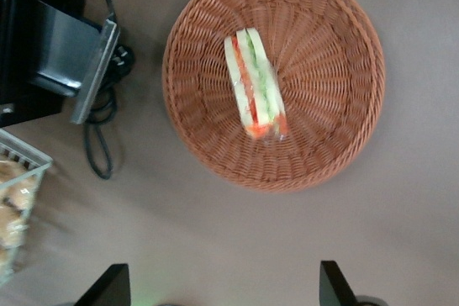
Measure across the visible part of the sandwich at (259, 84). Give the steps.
True size ≈ 5.2 cm
Opposite edges: (234, 91), (276, 80)
Size in pixels = √((276 − 234)² + (91 − 80)²) = 43 px
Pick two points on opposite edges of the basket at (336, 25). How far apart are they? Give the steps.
True size ≈ 29.1 cm
Opposite edges: (162, 77), (384, 77)
Size in pixels = 384 − 162 = 222 px
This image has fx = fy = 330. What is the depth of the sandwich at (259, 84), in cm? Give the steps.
Depth = focal length × true size / size in pixels = 330 × 5.2 / 43 = 39.9 cm
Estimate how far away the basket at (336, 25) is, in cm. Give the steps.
Depth = focal length × true size / size in pixels = 330 × 29.1 / 222 = 43.3 cm
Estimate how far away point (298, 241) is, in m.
0.56
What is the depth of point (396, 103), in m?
0.46
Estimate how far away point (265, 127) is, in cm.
37.1
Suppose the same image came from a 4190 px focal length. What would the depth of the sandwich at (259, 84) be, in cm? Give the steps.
Depth = focal length × true size / size in pixels = 4190 × 5.2 / 43 = 506.7 cm
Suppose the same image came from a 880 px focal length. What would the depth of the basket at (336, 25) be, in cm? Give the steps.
Depth = focal length × true size / size in pixels = 880 × 29.1 / 222 = 115.4 cm
